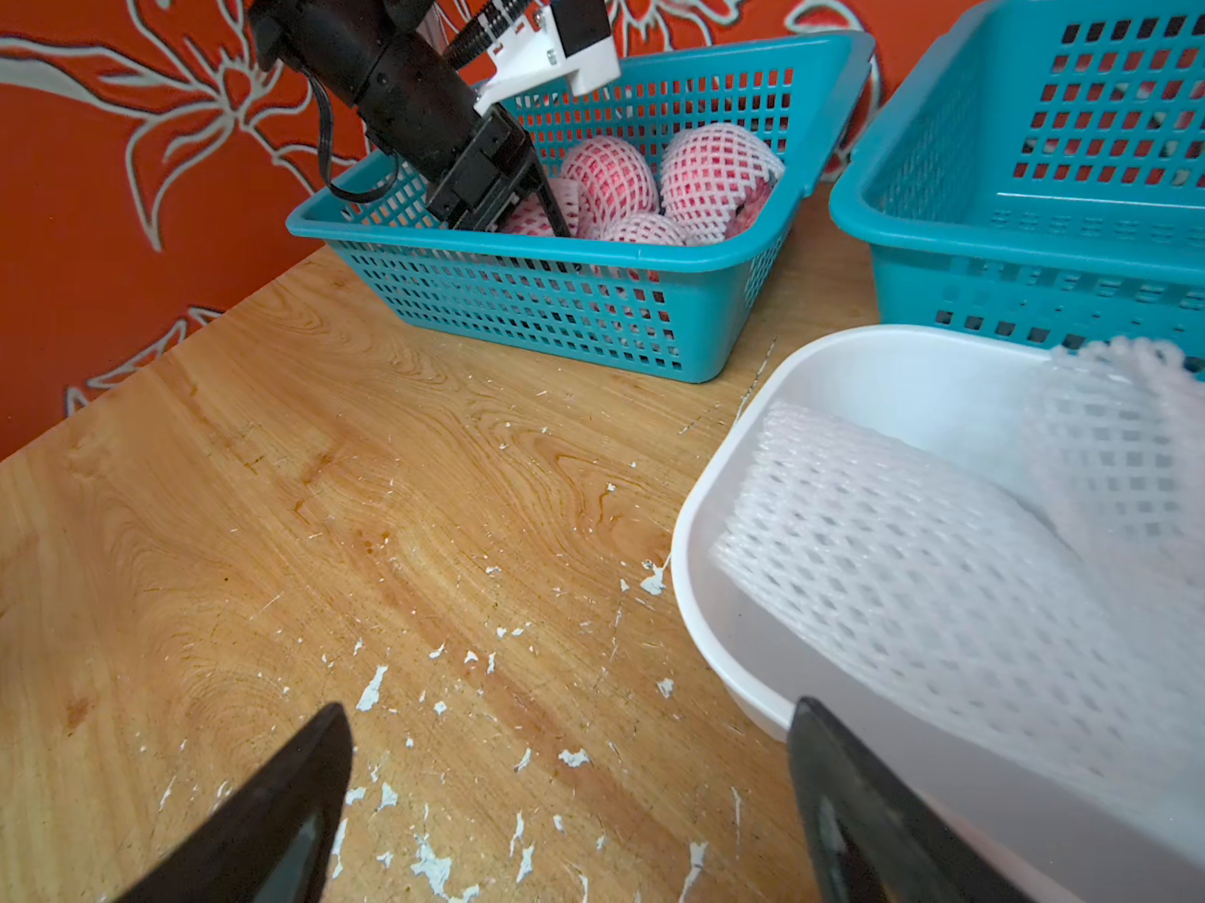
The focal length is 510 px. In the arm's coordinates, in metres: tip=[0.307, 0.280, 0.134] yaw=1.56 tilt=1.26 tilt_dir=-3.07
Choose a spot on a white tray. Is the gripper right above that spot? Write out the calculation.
White tray: pixel (711, 499)
Where the gripper would land: (653, 849)
Error right in the picture ~ 0.038 m
Error up in the picture ~ 0.086 m
Picture right, in the arm's axes = (cos(yaw), sin(yaw)) = (cos(1.56), sin(1.56)) = (0.011, 1.000)
Picture up, in the arm's axes = (-sin(yaw), cos(yaw)) = (-1.000, 0.011)
Move = error right * picture right + error up * picture up = 0.038 * (0.011, 1.000) + 0.086 * (-1.000, 0.011) = (-0.086, 0.039) m
New position = tip + move = (0.307, 0.280) + (-0.086, 0.039) = (0.221, 0.319) m
Length of the move = sqrt((-0.086)**2 + 0.039**2) = 0.094 m
Lined up (within 0.02 m)? 0.094 >= 0.02, so no
